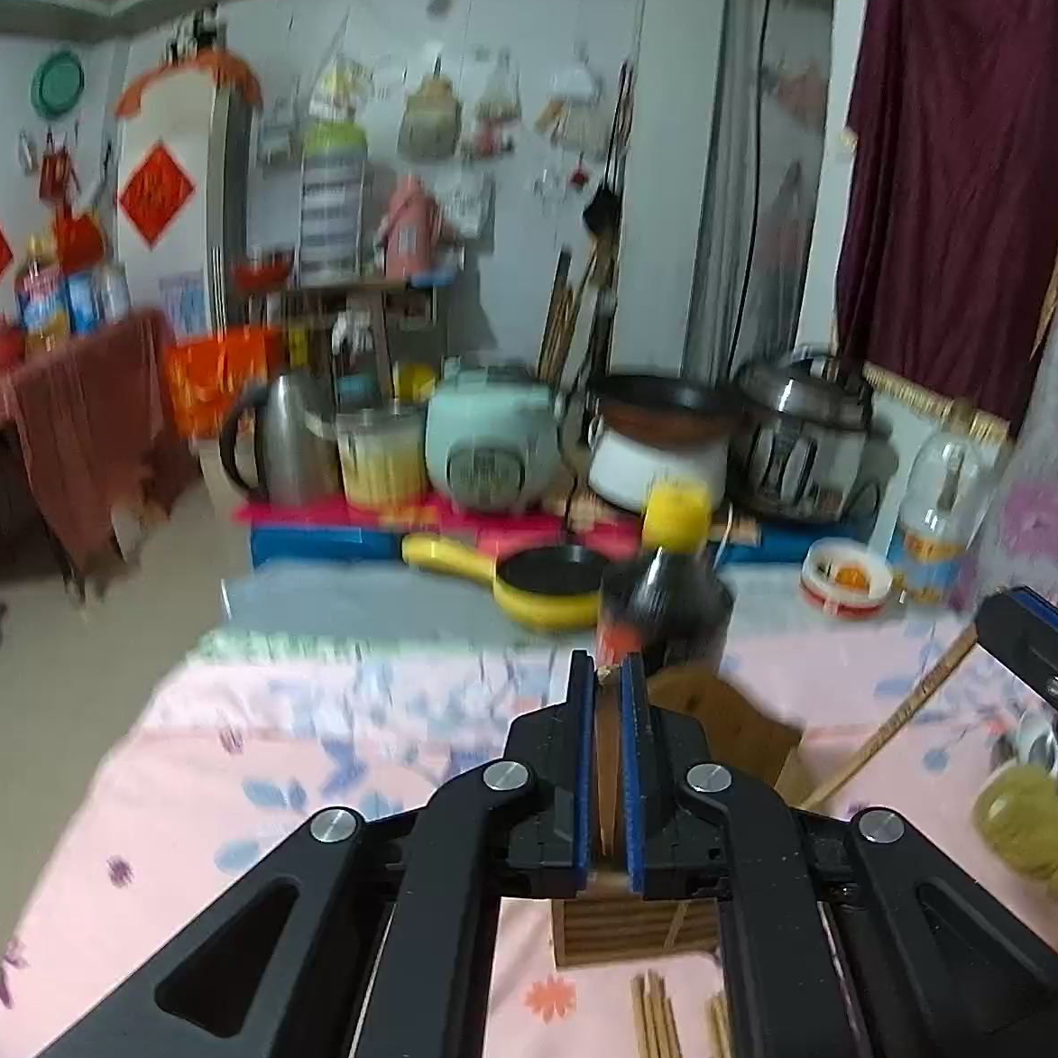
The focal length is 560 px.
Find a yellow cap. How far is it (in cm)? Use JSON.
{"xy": [676, 507], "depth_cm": 27.5}
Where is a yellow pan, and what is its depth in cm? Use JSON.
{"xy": [547, 589], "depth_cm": 62.6}
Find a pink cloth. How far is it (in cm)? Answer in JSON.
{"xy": [231, 756], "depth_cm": 37.3}
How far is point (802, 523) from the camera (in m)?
0.885
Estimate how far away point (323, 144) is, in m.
1.379
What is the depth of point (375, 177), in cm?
174.0
